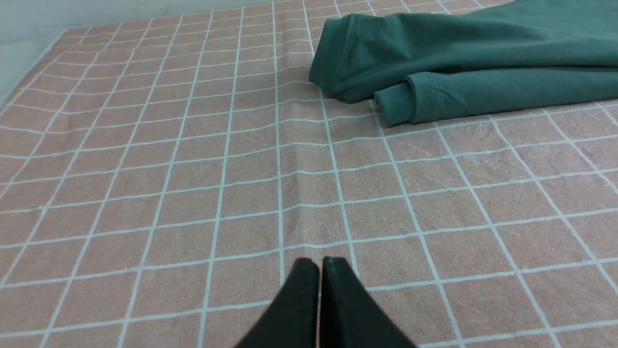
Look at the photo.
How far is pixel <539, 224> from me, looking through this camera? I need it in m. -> 0.297 metres.
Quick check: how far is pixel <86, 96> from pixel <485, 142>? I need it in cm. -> 43.7 centimetres.
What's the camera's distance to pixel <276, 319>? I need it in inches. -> 3.3 inches.
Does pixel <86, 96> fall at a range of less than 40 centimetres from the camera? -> No.
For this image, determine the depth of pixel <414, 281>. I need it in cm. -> 27.2 centimetres.
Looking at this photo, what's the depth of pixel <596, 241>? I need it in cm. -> 28.2 centimetres.
